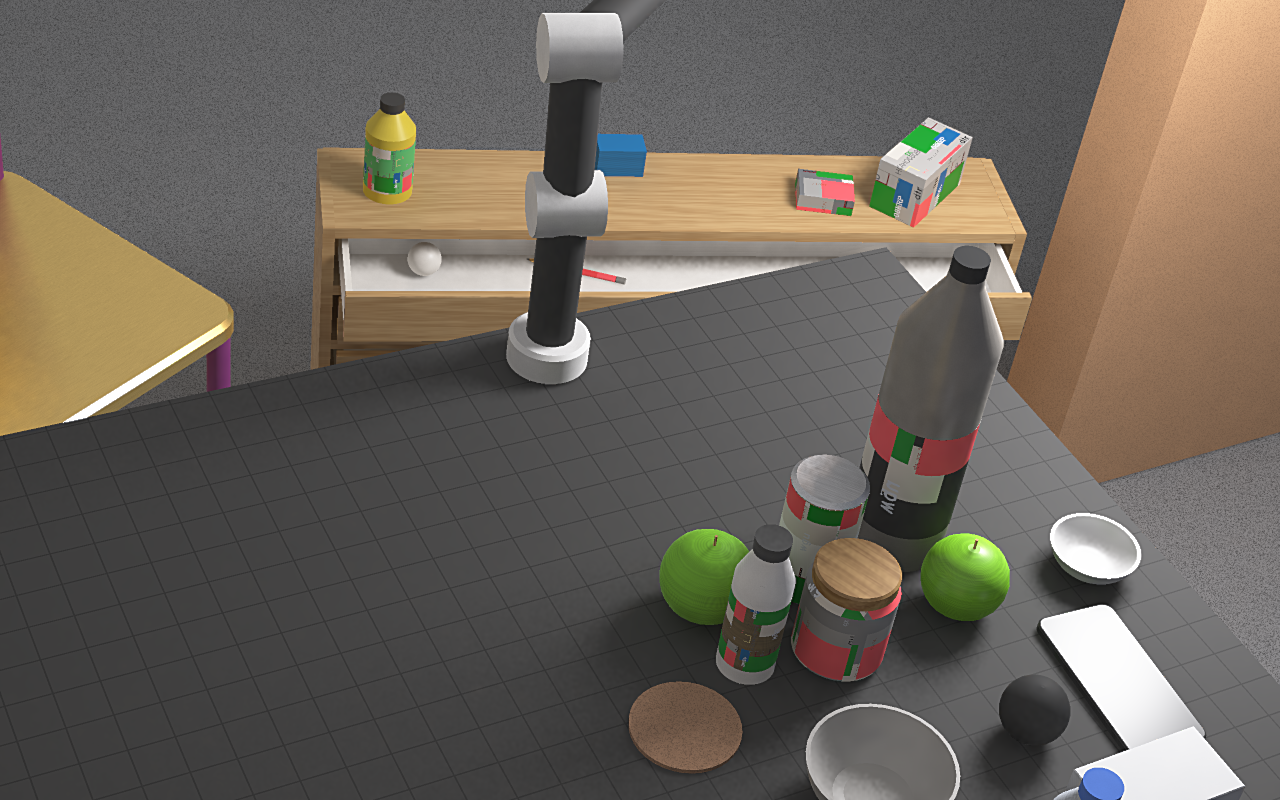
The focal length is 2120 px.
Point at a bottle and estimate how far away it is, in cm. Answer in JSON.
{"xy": [757, 608], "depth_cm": 166.5}
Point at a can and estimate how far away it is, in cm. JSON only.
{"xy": [821, 509], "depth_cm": 172.0}
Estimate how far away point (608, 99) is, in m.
3.730
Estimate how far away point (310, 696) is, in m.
1.656
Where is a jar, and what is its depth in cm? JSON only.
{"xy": [847, 609], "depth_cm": 168.3}
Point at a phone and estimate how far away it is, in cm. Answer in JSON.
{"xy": [1116, 676], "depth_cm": 176.9}
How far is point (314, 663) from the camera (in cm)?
168.2
